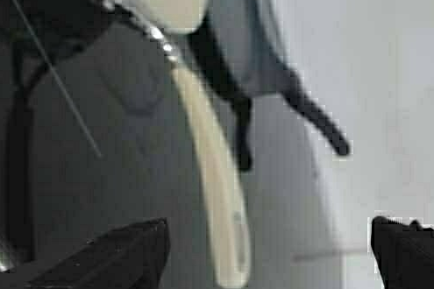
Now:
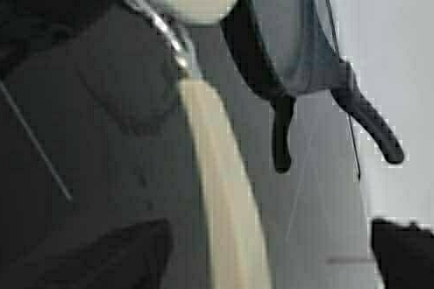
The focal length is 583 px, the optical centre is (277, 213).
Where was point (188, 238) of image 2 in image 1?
[178, 199]
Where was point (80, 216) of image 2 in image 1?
[106, 170]
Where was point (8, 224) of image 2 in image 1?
[65, 168]
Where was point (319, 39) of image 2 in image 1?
[268, 51]
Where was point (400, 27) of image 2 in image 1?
[339, 39]
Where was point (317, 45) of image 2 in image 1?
[266, 52]
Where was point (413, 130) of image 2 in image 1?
[359, 130]
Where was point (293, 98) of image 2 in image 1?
[250, 99]
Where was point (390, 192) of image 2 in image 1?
[344, 188]
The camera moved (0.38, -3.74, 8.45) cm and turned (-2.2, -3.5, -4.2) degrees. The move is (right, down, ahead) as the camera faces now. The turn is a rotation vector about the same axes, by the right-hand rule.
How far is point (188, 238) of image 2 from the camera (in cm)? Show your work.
In image 1: (178, 199)
Lens distortion: small
With the camera's turn undone = (178, 199) rotated by (2.2, 3.5, 4.2) degrees = (216, 171)
Shift in y = 171 - 238 = -67 px
Pixels from centre = 171 - 213 = -42 px
Depth = (focal length * move down - pixels from centre * move ahead) / shift = (583 * (-3.74) - (-42) * 8.45) / (-67) = (-2180.42 - (-354.9)) / (-67) = -1825.52 / (-67) = 27.2 cm
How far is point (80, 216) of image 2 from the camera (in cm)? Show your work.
In image 1: (106, 170)
Lens distortion: small
With the camera's turn undone = (106, 170) rotated by (2.2, 3.5, 4.2) degrees = (148, 137)
Shift in y = 137 - 216 = -79 px
Pixels from centre = 137 - 213 = -76 px
Depth = (focal length * move down - pixels from centre * move ahead) / shift = (583 * (-3.74) - (-76) * 8.45) / (-79) = (-2180.42 - (-642.2)) / (-79) = -1538.22 / (-79) = 19.5 cm
